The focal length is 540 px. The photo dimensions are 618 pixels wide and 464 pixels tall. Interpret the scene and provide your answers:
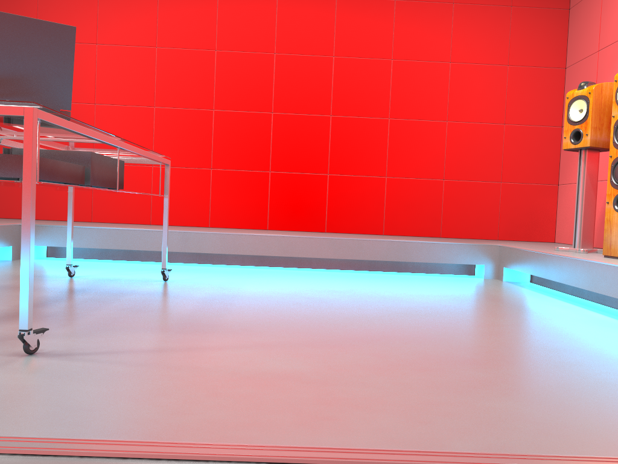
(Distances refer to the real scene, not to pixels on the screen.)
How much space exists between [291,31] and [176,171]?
1.53 m

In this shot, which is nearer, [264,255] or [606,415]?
[606,415]

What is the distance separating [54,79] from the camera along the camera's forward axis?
5.55 ft

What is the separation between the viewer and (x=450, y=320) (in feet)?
7.36

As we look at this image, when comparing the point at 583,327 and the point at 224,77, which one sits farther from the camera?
the point at 224,77

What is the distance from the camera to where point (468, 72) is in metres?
4.58

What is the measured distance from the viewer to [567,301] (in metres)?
2.95

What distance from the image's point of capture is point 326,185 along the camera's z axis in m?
4.59

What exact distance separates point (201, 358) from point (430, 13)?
3.99 m

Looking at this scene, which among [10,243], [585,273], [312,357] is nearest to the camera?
[312,357]

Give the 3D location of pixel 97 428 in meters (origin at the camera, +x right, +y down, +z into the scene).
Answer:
(-0.40, 0.37, 1.02)

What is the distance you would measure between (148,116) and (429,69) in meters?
2.42

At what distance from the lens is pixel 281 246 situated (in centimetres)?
381

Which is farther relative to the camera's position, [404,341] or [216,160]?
[216,160]

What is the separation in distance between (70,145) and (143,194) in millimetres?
403

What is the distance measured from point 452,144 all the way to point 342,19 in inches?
55.9

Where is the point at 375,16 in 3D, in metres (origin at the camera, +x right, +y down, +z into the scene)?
(0.56, -1.83, 4.54)

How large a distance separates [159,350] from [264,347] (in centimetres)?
32

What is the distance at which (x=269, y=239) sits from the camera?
3801mm

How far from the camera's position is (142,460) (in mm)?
380

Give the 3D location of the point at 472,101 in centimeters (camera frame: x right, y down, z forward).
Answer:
(140, -112, 459)

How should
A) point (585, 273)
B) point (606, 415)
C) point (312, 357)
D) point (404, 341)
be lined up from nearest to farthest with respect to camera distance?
point (606, 415) < point (312, 357) < point (404, 341) < point (585, 273)

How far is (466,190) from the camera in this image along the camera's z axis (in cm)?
462
